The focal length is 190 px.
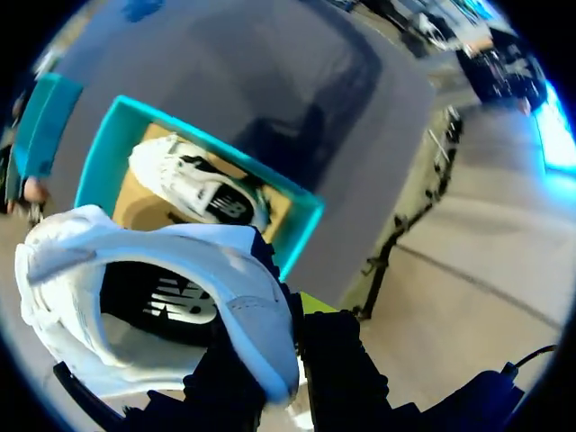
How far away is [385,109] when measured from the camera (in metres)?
0.386

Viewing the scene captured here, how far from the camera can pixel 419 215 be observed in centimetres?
138.1

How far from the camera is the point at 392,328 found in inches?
40.35

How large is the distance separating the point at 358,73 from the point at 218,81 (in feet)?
1.132

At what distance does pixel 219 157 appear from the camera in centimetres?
33.1

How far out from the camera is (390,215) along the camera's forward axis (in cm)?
43.6

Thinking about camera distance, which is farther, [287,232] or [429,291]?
[429,291]

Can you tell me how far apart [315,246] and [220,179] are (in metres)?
0.247

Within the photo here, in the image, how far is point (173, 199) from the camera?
25.4cm

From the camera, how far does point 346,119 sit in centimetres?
37.2

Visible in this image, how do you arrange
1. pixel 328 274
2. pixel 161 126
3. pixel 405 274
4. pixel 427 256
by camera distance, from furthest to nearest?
pixel 405 274 > pixel 427 256 > pixel 328 274 > pixel 161 126

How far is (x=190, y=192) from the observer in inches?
9.55

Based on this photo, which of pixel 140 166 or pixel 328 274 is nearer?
pixel 140 166

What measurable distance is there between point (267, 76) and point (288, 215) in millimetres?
306

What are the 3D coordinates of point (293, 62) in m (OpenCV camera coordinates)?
(0.017, -0.363, 0.326)

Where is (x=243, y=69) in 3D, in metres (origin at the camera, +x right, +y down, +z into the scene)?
(-0.094, -0.328, 0.310)

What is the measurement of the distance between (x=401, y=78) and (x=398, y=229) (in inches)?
46.51
